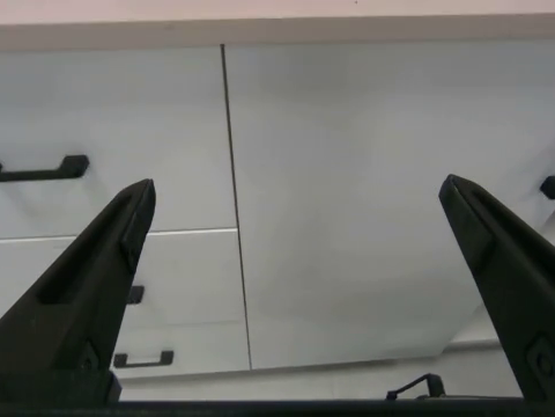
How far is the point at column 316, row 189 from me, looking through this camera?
~389 mm
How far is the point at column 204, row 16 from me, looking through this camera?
~248 mm
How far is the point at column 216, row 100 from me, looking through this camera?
~307 mm
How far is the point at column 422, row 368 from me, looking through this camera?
~830 mm
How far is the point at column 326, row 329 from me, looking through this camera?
~624 mm
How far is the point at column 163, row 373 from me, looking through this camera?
~713 mm
